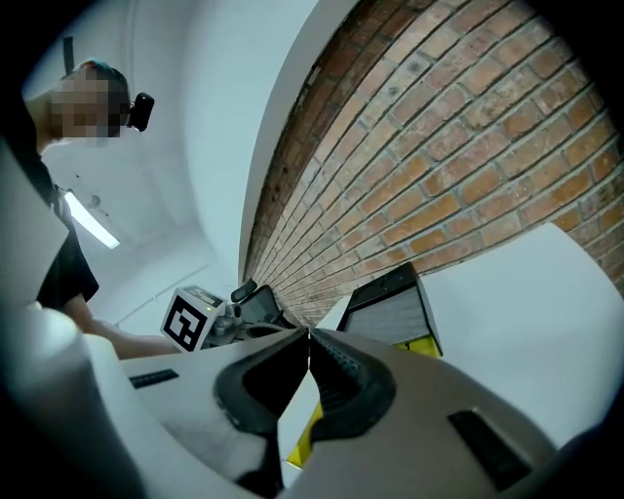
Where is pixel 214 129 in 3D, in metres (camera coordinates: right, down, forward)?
(-0.489, -0.614, 0.534)

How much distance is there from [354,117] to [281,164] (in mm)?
358

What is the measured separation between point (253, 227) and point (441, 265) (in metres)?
1.096

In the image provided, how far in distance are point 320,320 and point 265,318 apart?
0.639 meters

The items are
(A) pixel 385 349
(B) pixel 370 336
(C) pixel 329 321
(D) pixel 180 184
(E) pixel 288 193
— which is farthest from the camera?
(D) pixel 180 184

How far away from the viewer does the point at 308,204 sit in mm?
581

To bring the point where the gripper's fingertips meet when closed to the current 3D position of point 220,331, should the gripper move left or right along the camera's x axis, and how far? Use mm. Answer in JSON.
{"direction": "left", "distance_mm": 109}

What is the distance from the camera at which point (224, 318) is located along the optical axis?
17.2cm

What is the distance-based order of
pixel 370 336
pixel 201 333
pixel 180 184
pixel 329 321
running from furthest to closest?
pixel 180 184 > pixel 329 321 > pixel 370 336 > pixel 201 333

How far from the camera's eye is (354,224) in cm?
48.0

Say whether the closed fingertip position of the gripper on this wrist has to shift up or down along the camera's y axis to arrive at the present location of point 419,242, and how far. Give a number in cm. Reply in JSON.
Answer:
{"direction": "up", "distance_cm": 7.8}

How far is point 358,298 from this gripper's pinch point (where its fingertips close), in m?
0.329

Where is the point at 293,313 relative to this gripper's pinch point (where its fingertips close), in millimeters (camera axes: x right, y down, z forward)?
(-169, 547, 1245)

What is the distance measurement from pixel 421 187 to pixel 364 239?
23.7cm

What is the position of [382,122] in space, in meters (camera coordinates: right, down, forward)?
(0.173, -0.316, 0.273)

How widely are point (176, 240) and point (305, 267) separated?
288.8 cm

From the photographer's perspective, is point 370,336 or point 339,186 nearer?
point 370,336

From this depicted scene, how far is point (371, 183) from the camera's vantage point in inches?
14.78

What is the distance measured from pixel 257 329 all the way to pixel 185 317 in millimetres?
113

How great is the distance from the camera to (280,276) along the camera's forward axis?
3.759ft

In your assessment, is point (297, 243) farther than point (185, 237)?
No

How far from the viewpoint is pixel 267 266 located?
124.3 cm

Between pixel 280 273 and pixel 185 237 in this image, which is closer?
pixel 280 273

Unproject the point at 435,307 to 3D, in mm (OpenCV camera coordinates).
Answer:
(268, 123, 255)

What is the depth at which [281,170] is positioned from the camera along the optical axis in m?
0.585

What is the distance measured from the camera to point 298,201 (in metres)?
0.610

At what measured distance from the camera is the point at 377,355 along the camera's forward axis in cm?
6.2
